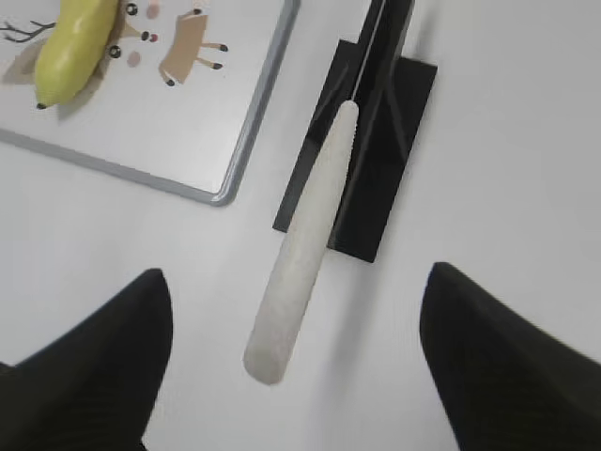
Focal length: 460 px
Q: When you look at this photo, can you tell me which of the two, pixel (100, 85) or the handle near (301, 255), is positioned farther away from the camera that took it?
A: pixel (100, 85)
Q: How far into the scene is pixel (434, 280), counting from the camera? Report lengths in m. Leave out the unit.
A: 0.111
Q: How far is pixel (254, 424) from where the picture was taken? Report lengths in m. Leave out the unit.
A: 0.326
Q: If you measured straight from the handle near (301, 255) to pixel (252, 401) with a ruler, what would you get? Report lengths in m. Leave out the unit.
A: 0.180
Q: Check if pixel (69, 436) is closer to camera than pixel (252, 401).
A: yes
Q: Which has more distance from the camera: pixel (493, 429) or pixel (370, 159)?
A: pixel (370, 159)
